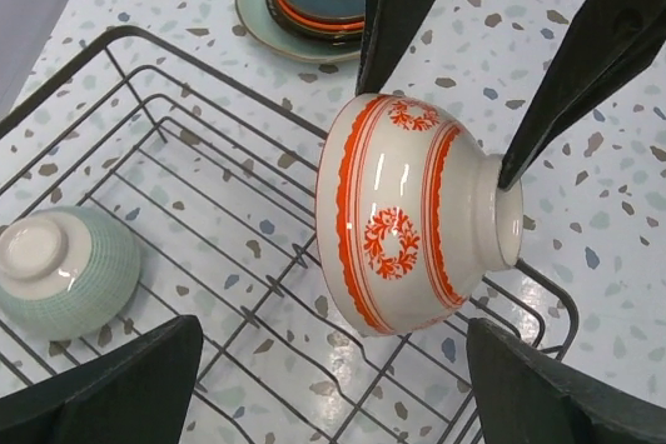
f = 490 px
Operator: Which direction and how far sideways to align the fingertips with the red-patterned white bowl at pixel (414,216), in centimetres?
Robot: Right 2.9 centimetres.
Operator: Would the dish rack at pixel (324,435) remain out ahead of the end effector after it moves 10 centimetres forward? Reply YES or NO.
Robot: NO.
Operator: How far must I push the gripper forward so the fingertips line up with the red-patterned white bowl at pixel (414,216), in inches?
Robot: 1.9 inches.
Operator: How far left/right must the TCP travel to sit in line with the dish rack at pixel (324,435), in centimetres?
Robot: Left 1.8 centimetres.
